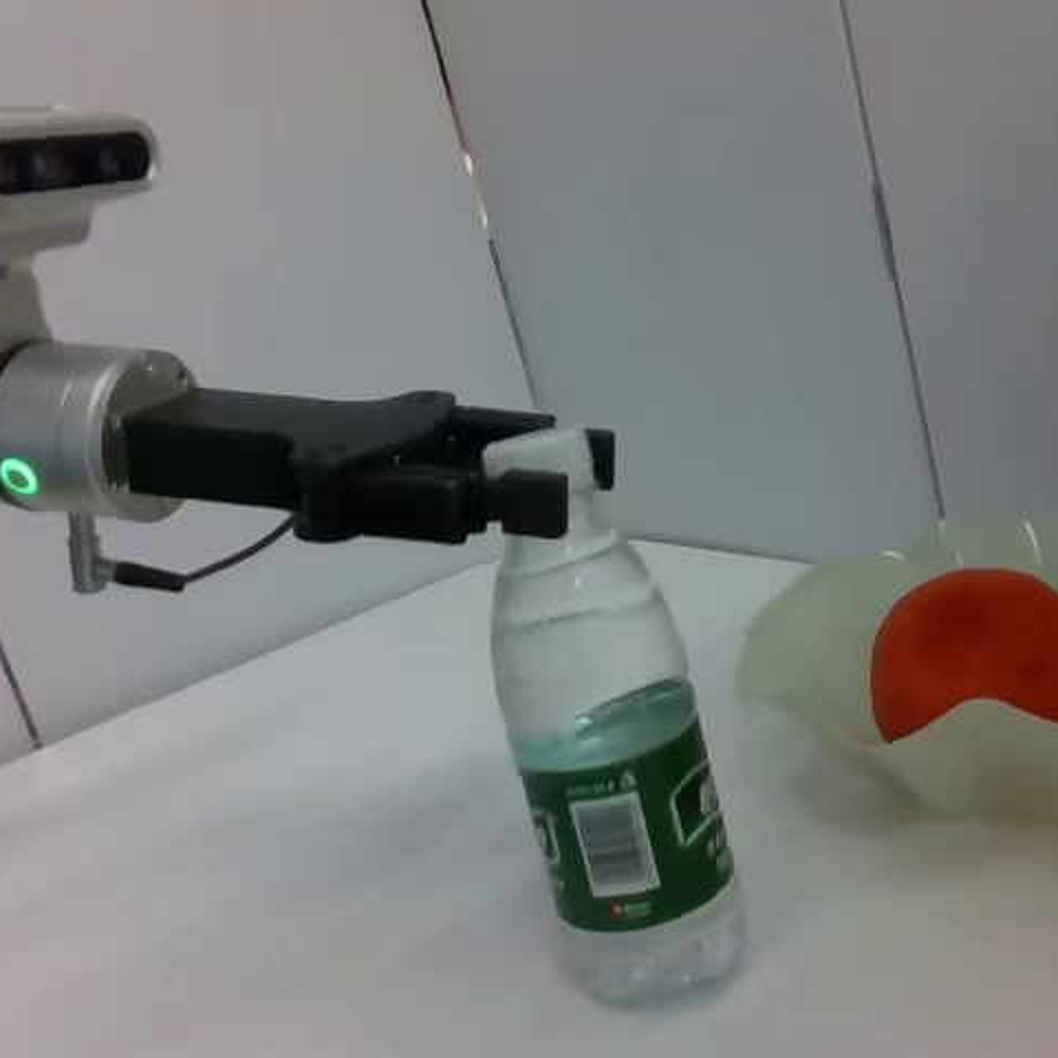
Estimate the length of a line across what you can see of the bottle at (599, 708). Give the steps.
Actual span ≈ 17.7 cm
Edges: (536, 435), (666, 998)
Apparent span = sqrt((666 - 536)^2 + (998 - 435)^2) = 578 px
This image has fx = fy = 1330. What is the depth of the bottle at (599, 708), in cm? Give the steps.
Distance from the camera = focal length * actual span / apparent span = 1330 * 17.7 / 578 = 40.7 cm
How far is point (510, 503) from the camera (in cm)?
38.8
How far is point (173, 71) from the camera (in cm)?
84.2
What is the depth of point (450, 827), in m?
0.573
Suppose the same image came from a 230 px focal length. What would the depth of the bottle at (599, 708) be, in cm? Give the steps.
Distance from the camera = focal length * actual span / apparent span = 230 * 17.7 / 578 = 7.0 cm
